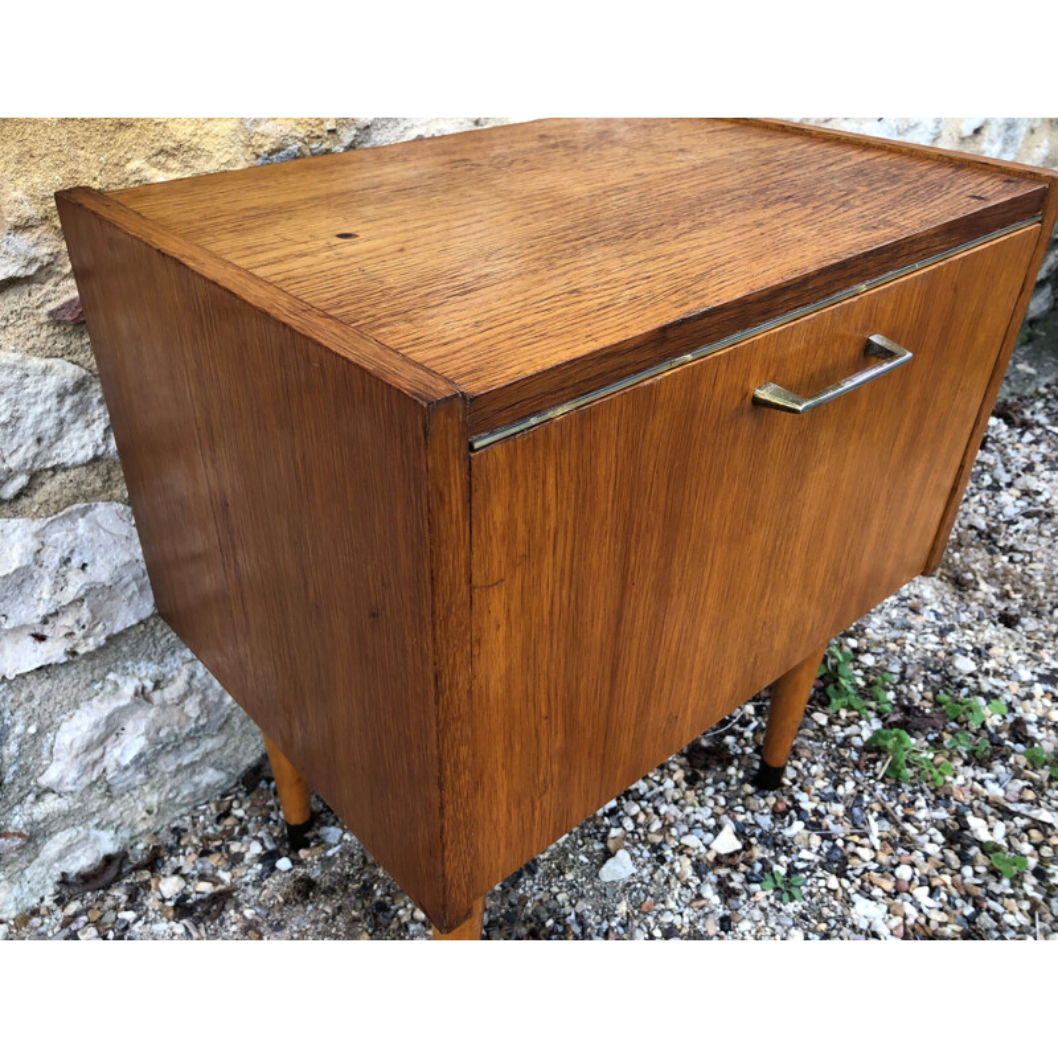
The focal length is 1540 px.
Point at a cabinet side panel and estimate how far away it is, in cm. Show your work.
Position in the image: (282, 533)
Edges: (76, 205), (441, 909)
Size in pixels = √((441 − 76)² + (909 − 205)²) = 793 px
Physical size ≈ 51.3 cm
Depth = focal length × physical size / size in pixels = 1540 × 51.3 / 793 = 99.6 cm
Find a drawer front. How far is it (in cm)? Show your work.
Position in the image: (709, 540)
Edges: (476, 762), (1037, 233)
Size in pixels = √((1037 − 476)² + (762 − 233)²) = 771 px
Physical size ≈ 51.2 cm
Depth = focal length × physical size / size in pixels = 1540 × 51.2 / 771 = 102.3 cm
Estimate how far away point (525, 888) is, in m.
1.44
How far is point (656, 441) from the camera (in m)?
0.93
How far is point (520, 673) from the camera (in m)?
0.94
